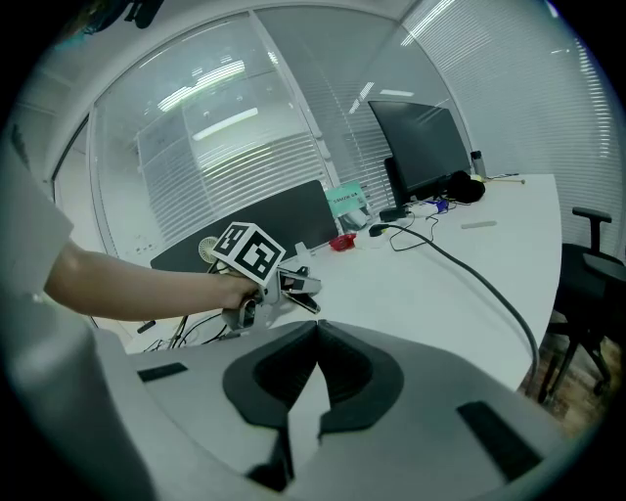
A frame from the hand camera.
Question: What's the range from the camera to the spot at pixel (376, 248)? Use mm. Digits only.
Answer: 390

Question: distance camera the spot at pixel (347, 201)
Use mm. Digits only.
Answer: 555

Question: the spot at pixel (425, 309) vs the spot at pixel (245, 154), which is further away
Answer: spot at pixel (245, 154)

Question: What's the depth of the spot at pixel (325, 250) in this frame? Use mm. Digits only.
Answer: 527

